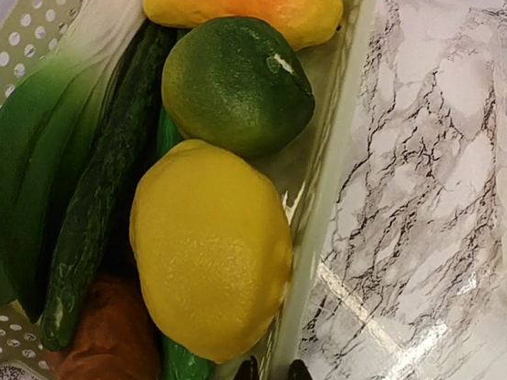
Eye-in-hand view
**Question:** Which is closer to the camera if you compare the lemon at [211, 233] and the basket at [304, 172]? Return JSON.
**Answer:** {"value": "lemon"}

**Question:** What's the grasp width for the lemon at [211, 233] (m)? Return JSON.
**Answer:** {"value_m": 0.054}

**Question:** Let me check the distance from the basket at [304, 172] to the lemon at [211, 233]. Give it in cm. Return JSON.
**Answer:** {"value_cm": 8.8}

